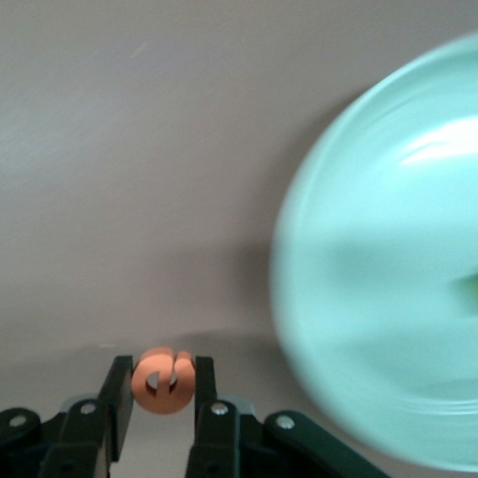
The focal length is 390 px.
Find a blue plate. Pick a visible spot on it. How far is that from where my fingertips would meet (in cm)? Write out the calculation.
Where the fingertips would meet: at (165, 380), depth: about 16.4 cm
Blue plate: at (390, 254), depth: about 19.1 cm
Ahead = object depth - fingertip depth = 19.1 - 16.4 = 2.7 cm
Right of the fingertips: about 11.1 cm
Down from the fingertips: about -5.3 cm
Distance = sqrt(ahead^2 + right^2 + down^2) = sqrt(2.7^2 + 11.1^2 + (-5.3)^2) = 12.6 cm
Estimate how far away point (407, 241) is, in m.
0.190
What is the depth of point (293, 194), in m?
0.194
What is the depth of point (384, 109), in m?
0.173
